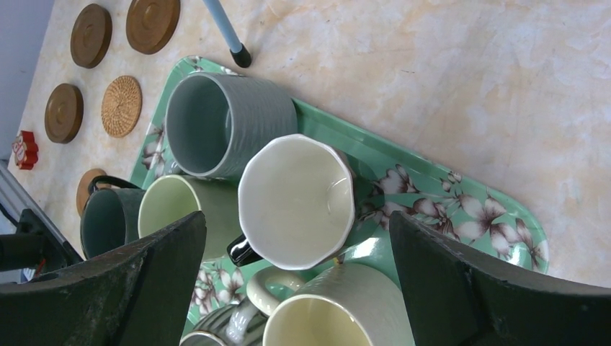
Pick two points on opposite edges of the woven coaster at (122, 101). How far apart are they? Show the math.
Real span ≈ 9.5 cm
Edges: (121, 76), (121, 136)
Span in pixels = 136 - 76 = 60 px
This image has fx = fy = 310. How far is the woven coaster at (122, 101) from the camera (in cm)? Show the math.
Depth = focal length × real span / span in pixels = 310 × 9.5 / 60 = 49.1 cm
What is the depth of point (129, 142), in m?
0.472
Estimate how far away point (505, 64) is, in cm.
24.5
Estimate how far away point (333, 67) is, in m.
0.317
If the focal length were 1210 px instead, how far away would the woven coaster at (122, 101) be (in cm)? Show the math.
Depth = focal length × real span / span in pixels = 1210 × 9.5 / 60 = 191.6 cm
